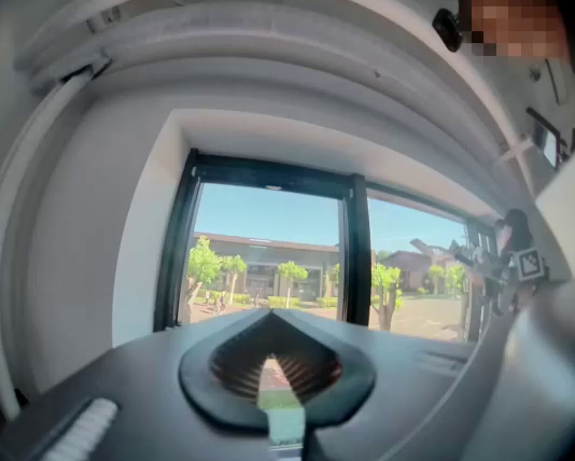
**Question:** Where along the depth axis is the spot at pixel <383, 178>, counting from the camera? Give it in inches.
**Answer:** The camera is 34.2 inches from the spot at pixel <383, 178>.

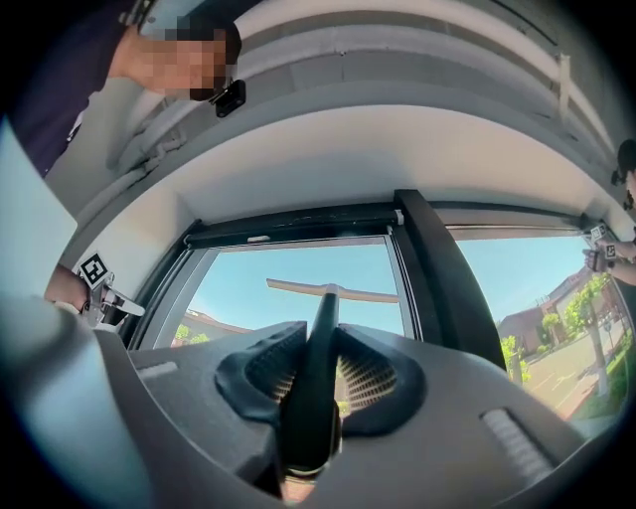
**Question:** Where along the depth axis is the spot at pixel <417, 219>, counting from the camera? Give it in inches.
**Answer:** The camera is 12.5 inches from the spot at pixel <417, 219>.

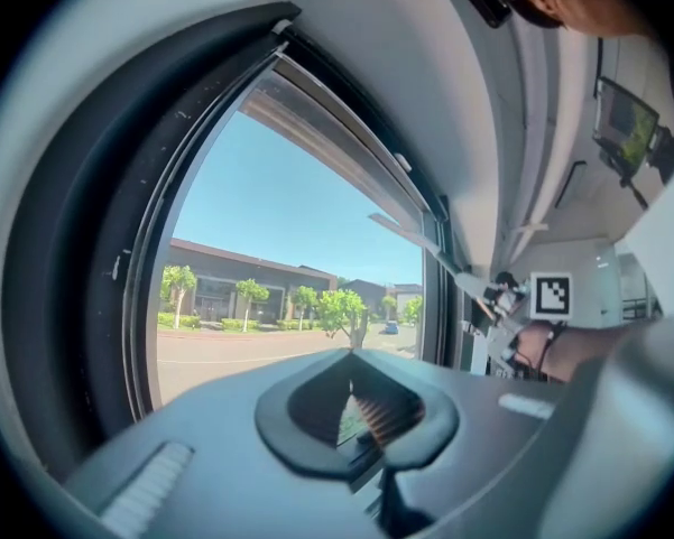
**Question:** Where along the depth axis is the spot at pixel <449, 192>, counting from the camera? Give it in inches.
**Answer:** The camera is 24.8 inches from the spot at pixel <449, 192>.

